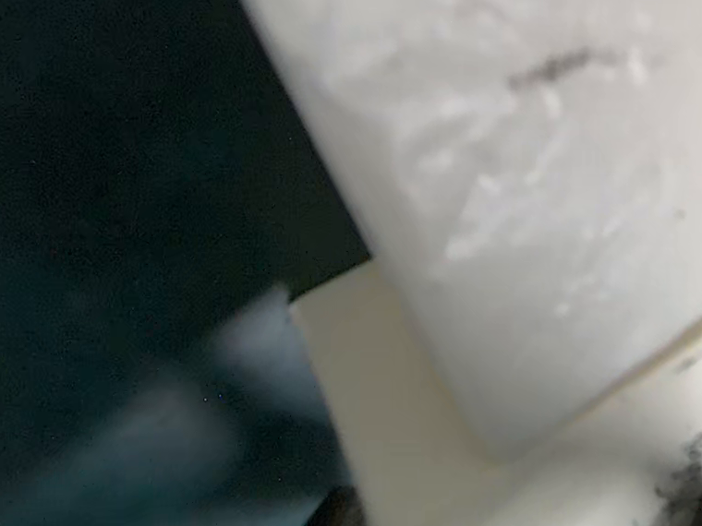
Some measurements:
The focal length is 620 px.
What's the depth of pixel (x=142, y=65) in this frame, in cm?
7.1 centimetres.
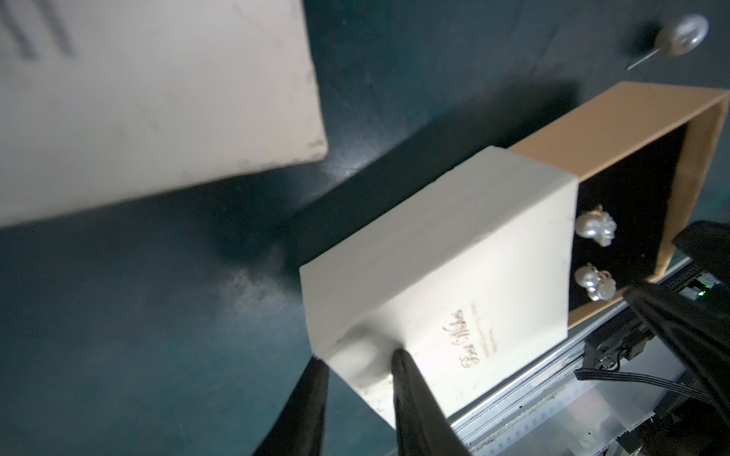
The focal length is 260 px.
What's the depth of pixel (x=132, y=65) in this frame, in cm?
6.5 centimetres.
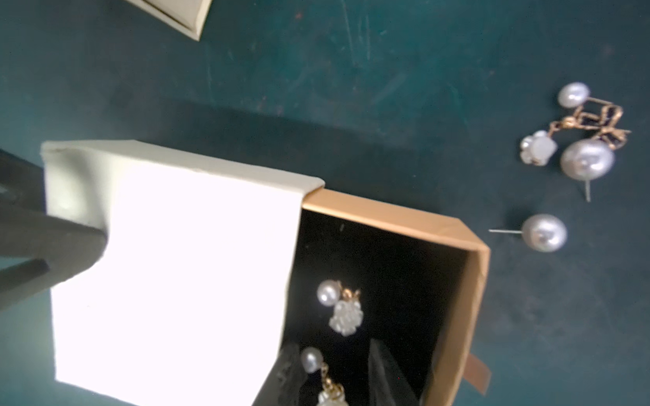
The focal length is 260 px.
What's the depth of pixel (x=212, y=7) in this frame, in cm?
12.8 centimetres.
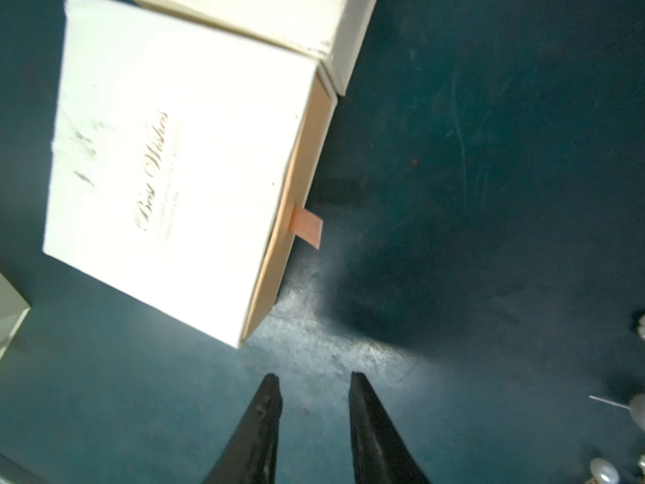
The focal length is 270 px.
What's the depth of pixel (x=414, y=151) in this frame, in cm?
11.2 centimetres.
